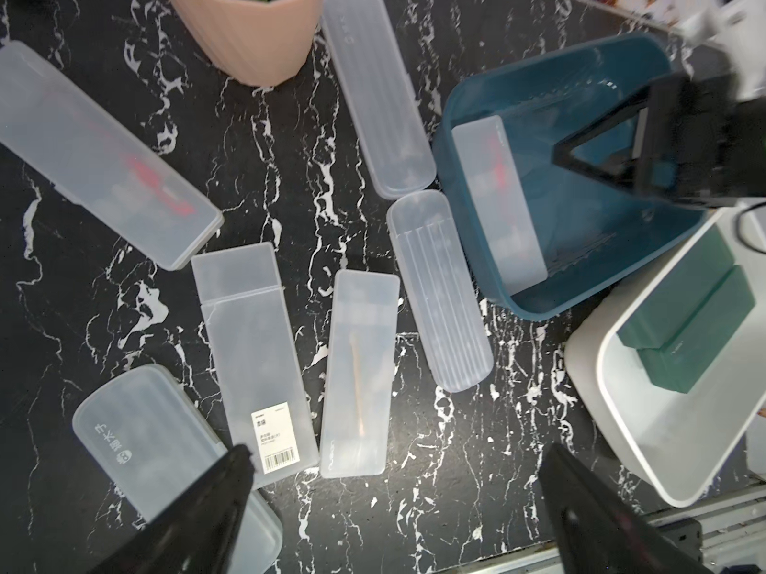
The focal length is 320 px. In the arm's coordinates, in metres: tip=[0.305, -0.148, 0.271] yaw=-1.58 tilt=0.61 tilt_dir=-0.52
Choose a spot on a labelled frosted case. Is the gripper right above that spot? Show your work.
Labelled frosted case: pixel (70, 134)
Going straight down, the gripper lands at: (320, 344)
Gap right in the image ≈ -0.204 m
Gap up in the image ≈ 0.175 m
Image right, in the arm's axes = (cos(yaw), sin(yaw)) = (cos(-1.58), sin(-1.58)) = (-0.009, -1.000)
Image up, in the arm's axes = (-sin(yaw), cos(yaw)) = (1.000, -0.009)
Move = gap right × image right + gap up × image up = -0.204 × (-0.009, -1.000) + 0.175 × (1.000, -0.009) = (0.177, 0.202) m
New position = tip + move = (0.305, -0.148) + (0.177, 0.202) = (0.482, 0.054) m
Distance to move = √(0.177² + 0.202²) = 0.269 m
Lined up (within 0.02 m)? 0.269 ≥ 0.02, so no
